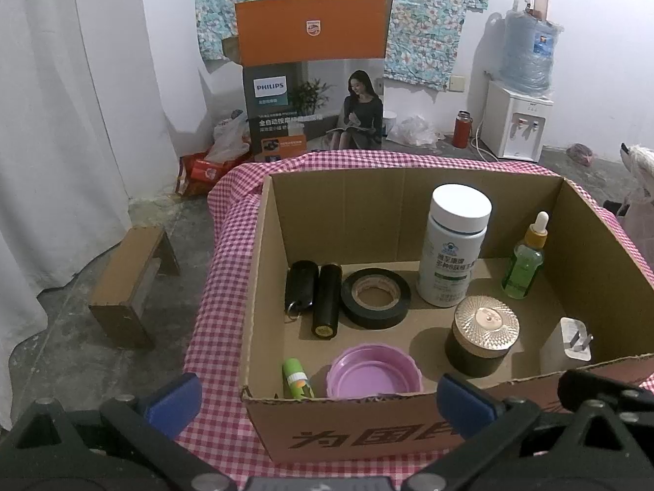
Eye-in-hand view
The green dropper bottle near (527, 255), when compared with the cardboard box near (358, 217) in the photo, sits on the right.
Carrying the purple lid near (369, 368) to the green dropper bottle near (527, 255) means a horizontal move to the right in the frame.
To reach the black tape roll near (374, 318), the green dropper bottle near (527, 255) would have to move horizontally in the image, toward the left.
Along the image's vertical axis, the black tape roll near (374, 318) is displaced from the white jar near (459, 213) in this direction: down.
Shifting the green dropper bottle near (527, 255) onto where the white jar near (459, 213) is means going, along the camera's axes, 8.4 cm to the left, 2.8 cm up and 3.2 cm back.
